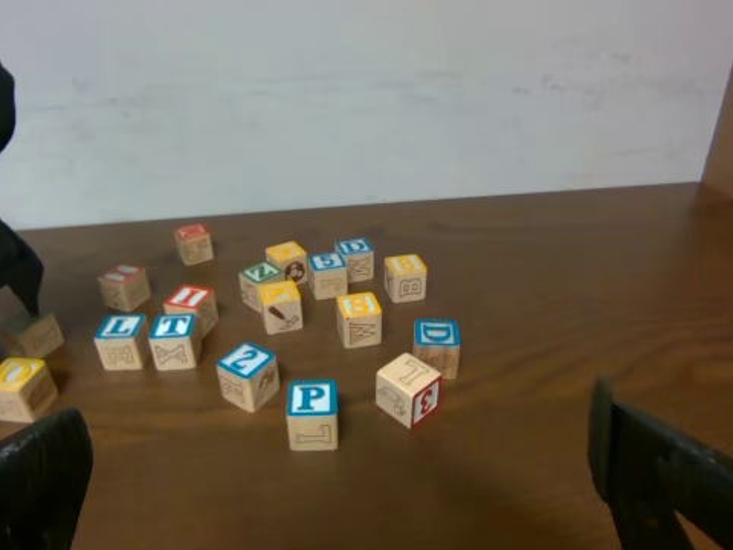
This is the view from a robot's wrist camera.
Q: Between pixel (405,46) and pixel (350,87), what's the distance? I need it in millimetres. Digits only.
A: 74
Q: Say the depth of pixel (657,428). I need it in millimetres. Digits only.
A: 83
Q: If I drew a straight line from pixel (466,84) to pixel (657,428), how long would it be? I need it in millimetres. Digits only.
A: 557
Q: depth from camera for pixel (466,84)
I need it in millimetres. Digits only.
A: 579
